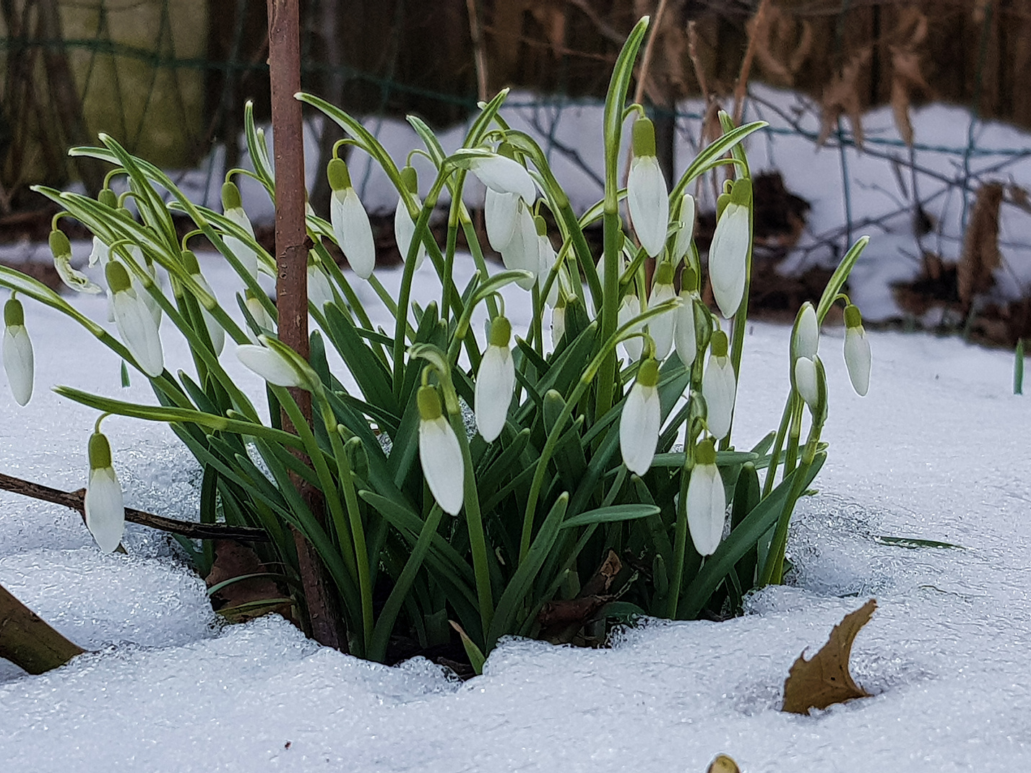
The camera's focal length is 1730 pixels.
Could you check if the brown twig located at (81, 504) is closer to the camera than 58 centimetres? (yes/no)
Yes
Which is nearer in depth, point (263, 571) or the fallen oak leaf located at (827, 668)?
The fallen oak leaf located at (827, 668)
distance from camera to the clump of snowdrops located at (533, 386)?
34.0 centimetres
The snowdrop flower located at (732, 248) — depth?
30.8 centimetres
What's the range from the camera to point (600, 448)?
33.1 centimetres
